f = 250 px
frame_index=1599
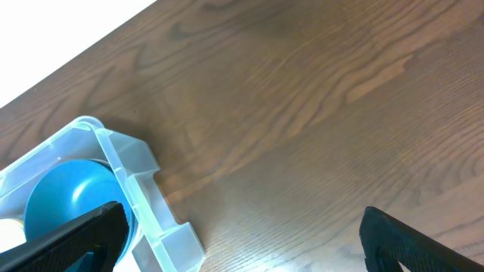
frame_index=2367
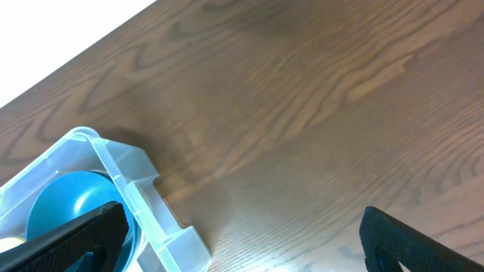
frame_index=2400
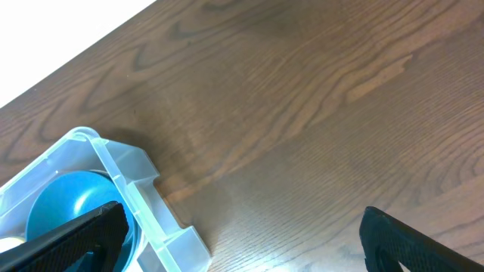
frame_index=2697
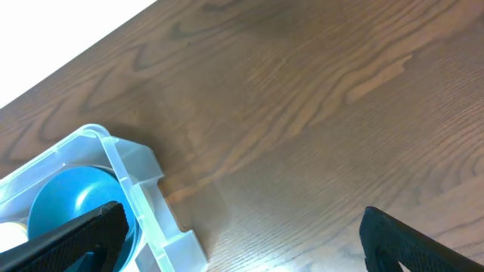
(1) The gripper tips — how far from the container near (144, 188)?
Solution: about 11.3 inches
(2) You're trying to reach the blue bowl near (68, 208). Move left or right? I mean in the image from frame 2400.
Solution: left
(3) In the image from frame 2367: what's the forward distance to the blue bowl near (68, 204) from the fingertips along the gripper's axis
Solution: about 9.2 inches
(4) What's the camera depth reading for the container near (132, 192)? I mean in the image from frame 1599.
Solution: about 12.1 inches
